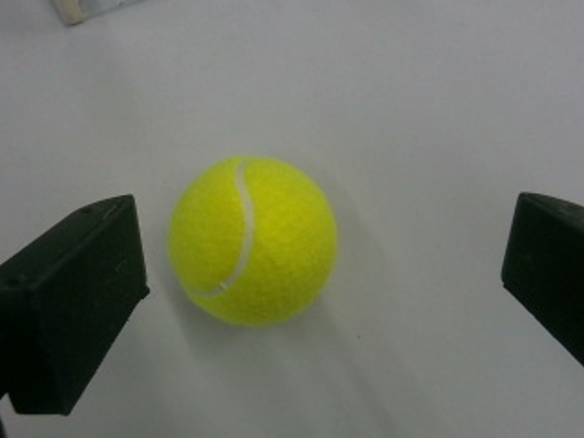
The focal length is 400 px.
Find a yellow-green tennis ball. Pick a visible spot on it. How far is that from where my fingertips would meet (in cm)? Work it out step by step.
Where the fingertips would meet: at (326, 241), depth ≈ 11.2 cm
Yellow-green tennis ball: at (250, 234), depth ≈ 13.1 cm
Ahead = object depth − fingertip depth = 13.1 − 11.2 = 1.9 cm
Right of the fingertips ≈ -2.3 cm
Down from the fingertips ≈ -0.1 cm
Total distance = √(ahead² + right² + down²) = √(1.9² + (-2.3)² + (-0.1)²) = 3.0 cm
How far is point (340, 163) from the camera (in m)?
0.215
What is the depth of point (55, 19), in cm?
24.1
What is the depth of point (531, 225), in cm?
8.6
